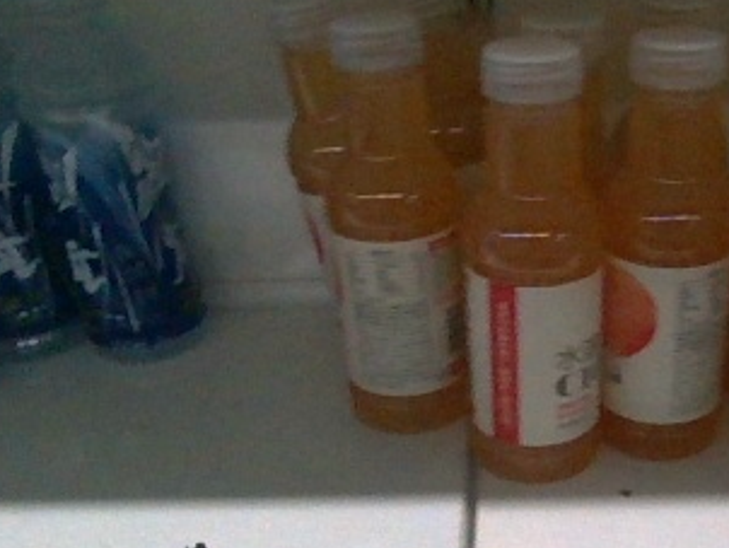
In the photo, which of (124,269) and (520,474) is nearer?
(520,474)

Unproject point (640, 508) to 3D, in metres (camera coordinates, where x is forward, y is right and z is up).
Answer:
(0.423, 0.125, -0.106)

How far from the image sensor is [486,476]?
0.457 m

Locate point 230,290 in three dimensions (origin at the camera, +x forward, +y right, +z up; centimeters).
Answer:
(63.7, -8.2, -1.2)

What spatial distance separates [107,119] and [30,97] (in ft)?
0.130

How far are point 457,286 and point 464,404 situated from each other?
0.067 metres

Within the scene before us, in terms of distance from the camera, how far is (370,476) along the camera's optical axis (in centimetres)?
46.5

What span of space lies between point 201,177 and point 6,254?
4.55 inches

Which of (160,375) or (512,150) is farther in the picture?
(160,375)

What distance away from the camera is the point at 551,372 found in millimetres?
421

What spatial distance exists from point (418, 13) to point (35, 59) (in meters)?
0.194

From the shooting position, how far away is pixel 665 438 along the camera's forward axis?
1.456ft

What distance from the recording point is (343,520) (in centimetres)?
43.7

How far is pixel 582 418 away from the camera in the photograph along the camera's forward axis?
43.7cm

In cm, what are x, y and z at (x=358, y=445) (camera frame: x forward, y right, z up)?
(49.0, -0.3, -8.6)

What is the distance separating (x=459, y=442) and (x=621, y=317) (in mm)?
107

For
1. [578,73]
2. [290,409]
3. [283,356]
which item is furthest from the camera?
[283,356]

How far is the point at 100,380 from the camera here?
575 millimetres

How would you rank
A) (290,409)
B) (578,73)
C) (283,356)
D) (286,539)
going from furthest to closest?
(283,356), (290,409), (286,539), (578,73)

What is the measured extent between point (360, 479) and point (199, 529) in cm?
7.6

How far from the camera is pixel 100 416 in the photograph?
0.542m

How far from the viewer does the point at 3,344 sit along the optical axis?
59.8 centimetres

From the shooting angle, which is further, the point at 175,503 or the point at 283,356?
the point at 283,356
